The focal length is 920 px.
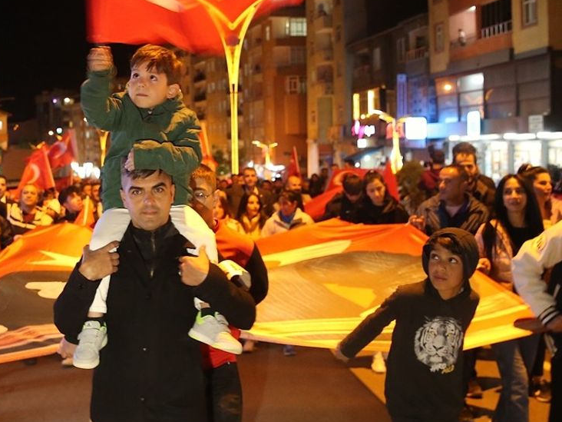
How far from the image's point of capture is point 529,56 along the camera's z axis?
4047cm

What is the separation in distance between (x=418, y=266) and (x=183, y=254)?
438cm

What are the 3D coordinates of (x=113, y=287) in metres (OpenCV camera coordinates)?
(-0.67, 0.31, 3.67)

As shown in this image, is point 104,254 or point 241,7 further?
point 241,7

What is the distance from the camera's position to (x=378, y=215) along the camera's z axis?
10396 mm

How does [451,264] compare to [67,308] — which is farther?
[451,264]

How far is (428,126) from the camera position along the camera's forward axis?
49547 millimetres

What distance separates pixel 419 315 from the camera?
4865 millimetres

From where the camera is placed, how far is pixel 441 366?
478 centimetres

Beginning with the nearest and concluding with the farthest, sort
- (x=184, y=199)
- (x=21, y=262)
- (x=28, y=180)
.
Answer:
(x=184, y=199) → (x=21, y=262) → (x=28, y=180)

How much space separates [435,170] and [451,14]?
34.3 meters

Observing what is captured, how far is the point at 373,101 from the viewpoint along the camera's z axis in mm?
58563

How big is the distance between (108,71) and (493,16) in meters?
42.0

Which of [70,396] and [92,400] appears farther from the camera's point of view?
[70,396]

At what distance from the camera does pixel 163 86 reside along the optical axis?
4.48 metres

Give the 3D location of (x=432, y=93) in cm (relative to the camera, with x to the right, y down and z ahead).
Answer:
(808, -629, 4981)

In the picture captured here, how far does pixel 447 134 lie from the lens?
4783 centimetres

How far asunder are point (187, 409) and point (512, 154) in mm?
40568

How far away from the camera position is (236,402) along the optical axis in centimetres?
494

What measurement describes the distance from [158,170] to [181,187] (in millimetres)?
454

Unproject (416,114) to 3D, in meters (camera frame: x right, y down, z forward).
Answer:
(7.46, -5.31, 51.48)

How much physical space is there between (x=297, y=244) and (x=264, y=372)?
6.32ft

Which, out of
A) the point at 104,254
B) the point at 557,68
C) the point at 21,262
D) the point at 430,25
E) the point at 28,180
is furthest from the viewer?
the point at 430,25
